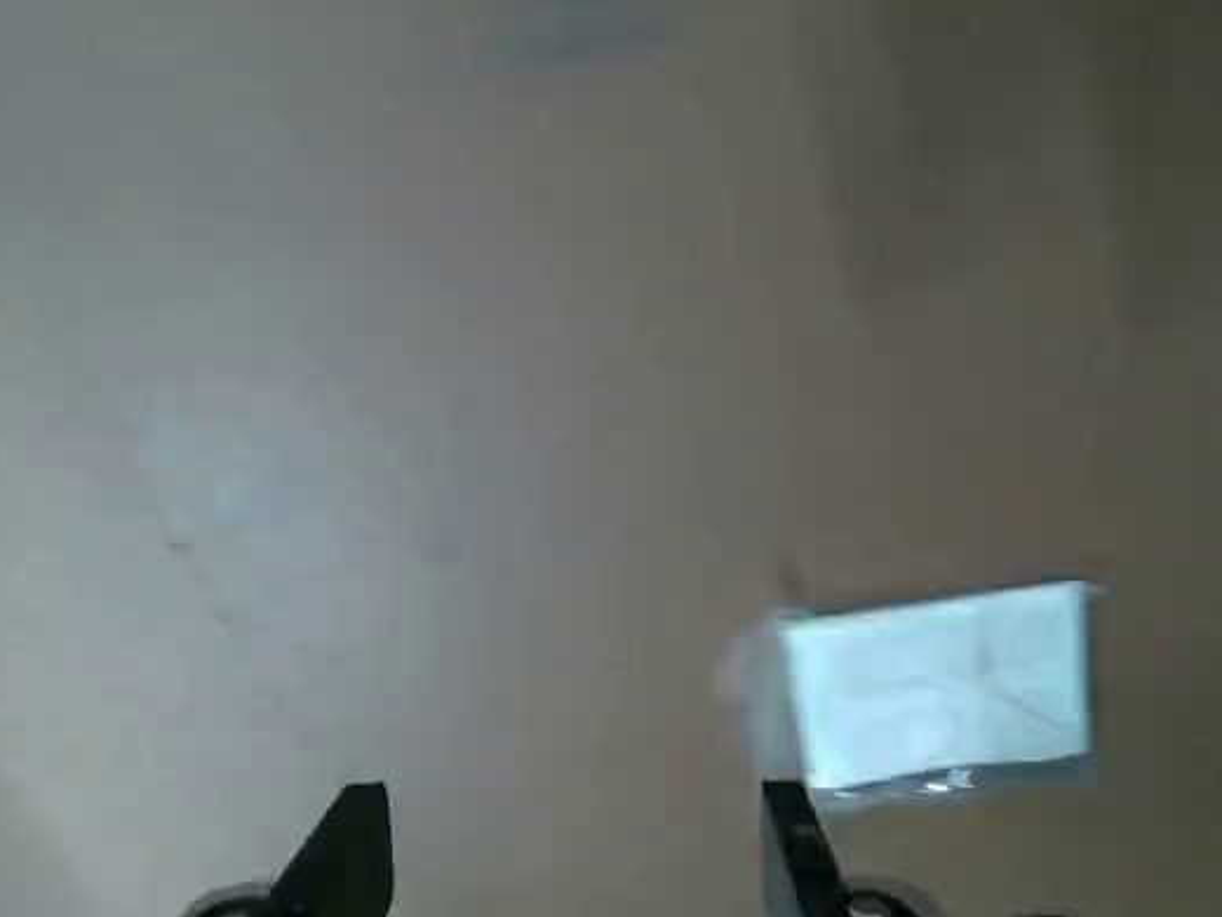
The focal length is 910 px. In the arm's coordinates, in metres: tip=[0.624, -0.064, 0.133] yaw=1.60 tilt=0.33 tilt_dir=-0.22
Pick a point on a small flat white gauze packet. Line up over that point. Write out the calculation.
Small flat white gauze packet: at (945, 685)
Going straight down, the gripper lands at: (638, 493)
Gap right in the image ~ 0.098 m
Gap up in the image ~ -0.066 m
Image right, in the arm's axes = (cos(yaw), sin(yaw)) = (cos(1.60), sin(1.60)) = (-0.029, 1.000)
Image up, in the arm's axes = (-sin(yaw), cos(yaw)) = (-1.000, -0.029)
Move = gap right * image right + gap up * image up = 0.098 * (-0.029, 1.000) + (-0.066) * (-1.000, -0.029) = (0.063, 0.100) m
New position = tip + move = (0.624, -0.064) + (0.063, 0.100) = (0.687, 0.036) m
Length of the move = sqrt(0.063**2 + 0.100**2) = 0.118 m
Lined up already (within 0.02 m)? 0.118 >= 0.02, so no
